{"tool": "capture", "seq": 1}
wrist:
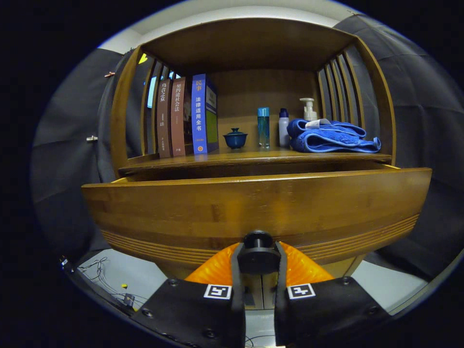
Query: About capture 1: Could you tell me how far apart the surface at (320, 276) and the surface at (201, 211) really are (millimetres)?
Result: 111 mm
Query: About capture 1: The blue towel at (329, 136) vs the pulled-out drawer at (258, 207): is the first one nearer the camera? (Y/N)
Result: N
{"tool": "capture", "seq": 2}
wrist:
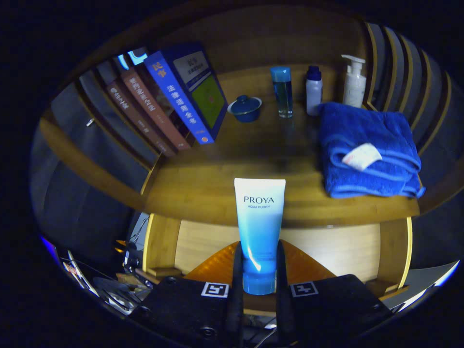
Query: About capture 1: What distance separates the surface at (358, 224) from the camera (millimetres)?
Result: 119 mm
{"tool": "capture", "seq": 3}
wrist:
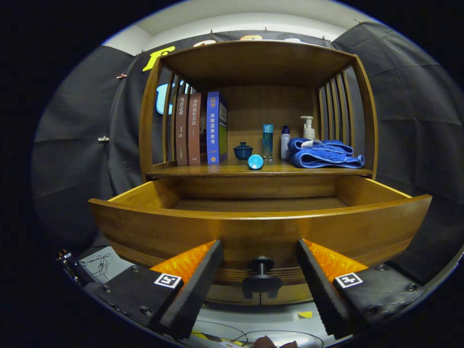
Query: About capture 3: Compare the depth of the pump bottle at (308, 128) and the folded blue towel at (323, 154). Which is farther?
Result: the pump bottle
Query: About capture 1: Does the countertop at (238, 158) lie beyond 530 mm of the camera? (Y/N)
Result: N
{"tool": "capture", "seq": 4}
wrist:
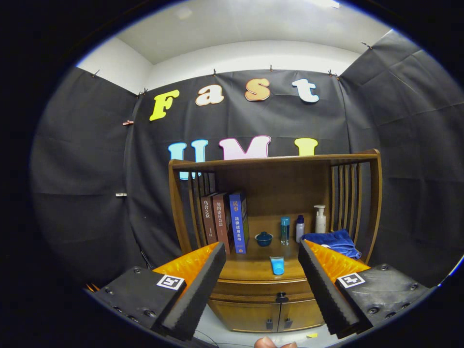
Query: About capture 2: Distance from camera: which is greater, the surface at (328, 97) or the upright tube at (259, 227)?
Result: the surface at (328, 97)
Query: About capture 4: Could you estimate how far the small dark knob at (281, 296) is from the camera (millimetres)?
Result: 306 mm
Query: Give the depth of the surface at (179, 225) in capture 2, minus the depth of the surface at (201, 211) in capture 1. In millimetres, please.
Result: 235 mm
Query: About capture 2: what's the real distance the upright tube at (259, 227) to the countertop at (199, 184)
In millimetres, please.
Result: 185 mm
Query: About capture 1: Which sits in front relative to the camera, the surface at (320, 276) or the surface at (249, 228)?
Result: the surface at (320, 276)
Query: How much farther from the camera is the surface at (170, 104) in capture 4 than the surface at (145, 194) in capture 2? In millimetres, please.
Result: 878 mm
